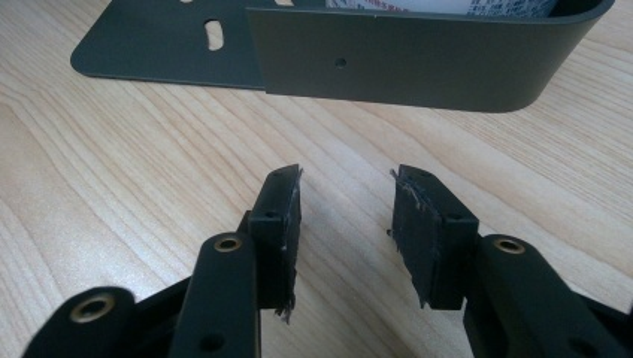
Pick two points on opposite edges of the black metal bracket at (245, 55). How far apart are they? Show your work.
True size ≈ 21.3 cm
Edge pixels: (72, 55), (566, 55)
Apparent size = 566 - 72 = 494 px
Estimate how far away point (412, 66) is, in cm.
11.8
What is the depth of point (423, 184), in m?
0.08
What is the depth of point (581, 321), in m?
0.05
